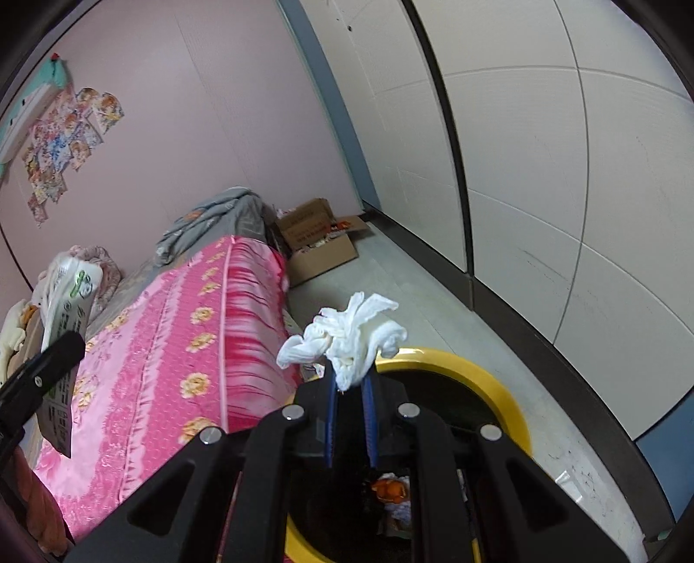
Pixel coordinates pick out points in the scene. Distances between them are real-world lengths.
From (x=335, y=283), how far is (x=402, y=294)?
0.397m

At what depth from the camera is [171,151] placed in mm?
1207

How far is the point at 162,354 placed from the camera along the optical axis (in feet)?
1.278

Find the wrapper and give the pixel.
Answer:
[65,320]

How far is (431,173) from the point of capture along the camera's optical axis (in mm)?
758

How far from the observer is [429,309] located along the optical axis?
107.2 cm

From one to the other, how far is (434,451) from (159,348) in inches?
20.69

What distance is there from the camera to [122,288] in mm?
1238

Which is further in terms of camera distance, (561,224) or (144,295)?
(144,295)

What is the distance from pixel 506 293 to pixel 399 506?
62.5 cm

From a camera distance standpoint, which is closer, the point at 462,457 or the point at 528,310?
the point at 462,457

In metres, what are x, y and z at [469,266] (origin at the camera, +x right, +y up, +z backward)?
(0.414, 0.095, -0.835)

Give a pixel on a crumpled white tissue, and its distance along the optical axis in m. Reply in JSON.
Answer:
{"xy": [347, 338], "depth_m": 0.108}

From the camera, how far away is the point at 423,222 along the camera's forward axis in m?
1.016

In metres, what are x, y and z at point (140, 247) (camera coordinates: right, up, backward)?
(-1.459, 0.334, -1.445)

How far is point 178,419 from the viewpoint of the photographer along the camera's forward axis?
0.267m

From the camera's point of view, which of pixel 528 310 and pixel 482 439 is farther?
pixel 528 310

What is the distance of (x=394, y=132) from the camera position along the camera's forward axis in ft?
2.708

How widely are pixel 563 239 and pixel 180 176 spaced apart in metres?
1.856

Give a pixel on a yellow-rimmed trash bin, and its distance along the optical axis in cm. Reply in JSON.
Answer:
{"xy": [490, 385], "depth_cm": 23.2}
